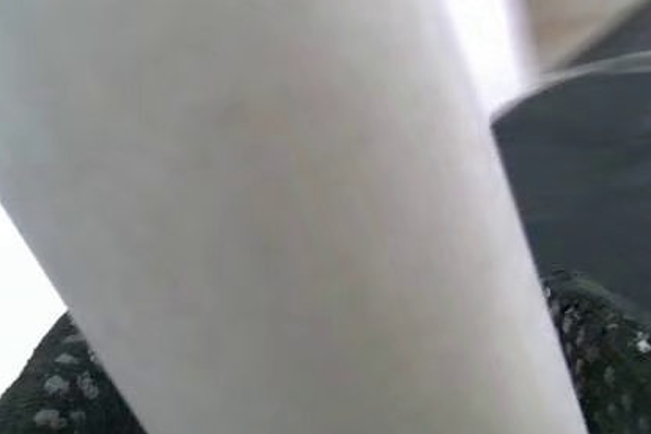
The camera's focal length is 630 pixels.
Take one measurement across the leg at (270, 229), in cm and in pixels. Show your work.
Physical span ≈ 4.3 cm
Edges: (92, 345), (476, 97)
Span in the image = √((476 - 92)² + (345 - 97)²) = 457 px
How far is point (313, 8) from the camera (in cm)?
4.8
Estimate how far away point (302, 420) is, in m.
0.05
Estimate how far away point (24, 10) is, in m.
0.05
